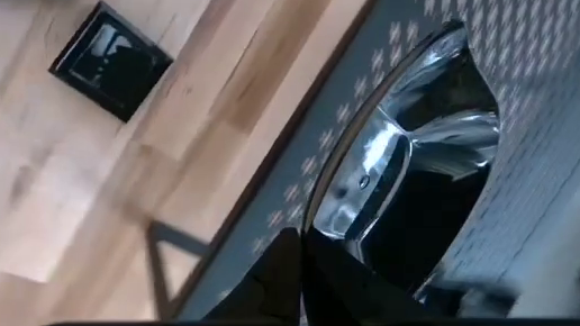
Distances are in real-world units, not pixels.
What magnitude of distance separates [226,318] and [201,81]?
270 millimetres

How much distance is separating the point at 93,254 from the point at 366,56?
26.7cm

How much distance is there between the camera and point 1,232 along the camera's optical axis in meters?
0.264

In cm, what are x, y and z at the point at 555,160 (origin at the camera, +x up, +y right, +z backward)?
(0.2, 18.9, -26.8)

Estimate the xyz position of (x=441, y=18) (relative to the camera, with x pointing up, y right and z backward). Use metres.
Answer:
(0.076, 0.080, -0.200)

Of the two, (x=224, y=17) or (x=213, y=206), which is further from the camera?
(x=213, y=206)

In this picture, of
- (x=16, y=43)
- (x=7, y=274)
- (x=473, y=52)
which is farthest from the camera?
(x=7, y=274)

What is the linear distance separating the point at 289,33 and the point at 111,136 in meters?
0.174

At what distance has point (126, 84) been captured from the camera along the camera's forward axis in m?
0.272

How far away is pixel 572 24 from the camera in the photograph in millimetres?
242

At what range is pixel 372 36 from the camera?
185mm

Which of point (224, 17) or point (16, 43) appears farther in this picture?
point (224, 17)

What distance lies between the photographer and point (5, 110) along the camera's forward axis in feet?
0.818

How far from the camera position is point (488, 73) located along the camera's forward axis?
223mm

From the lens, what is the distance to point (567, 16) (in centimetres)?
23.8

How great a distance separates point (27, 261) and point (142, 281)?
0.093 m

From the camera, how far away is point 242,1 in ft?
0.989
